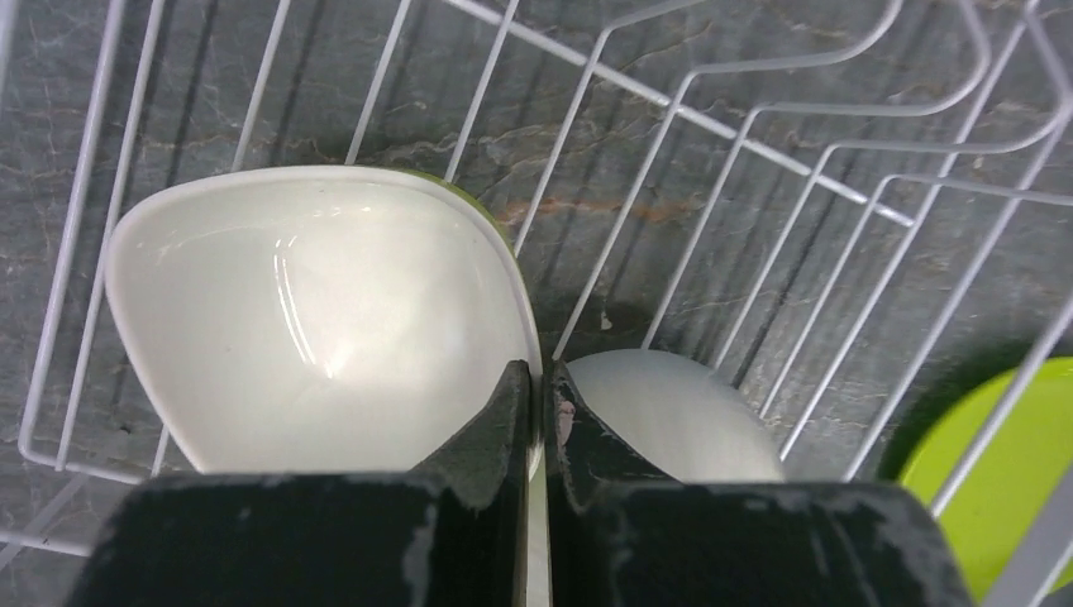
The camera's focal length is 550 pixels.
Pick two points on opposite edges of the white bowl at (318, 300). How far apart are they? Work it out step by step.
Real span ≈ 10.5 cm
Opposite edges: (117, 325), (531, 313)
Apparent span = √((531 - 117)² + (325 - 313)²) = 414 px
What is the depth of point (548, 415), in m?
0.10
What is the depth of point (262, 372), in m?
0.17
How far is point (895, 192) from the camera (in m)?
0.23
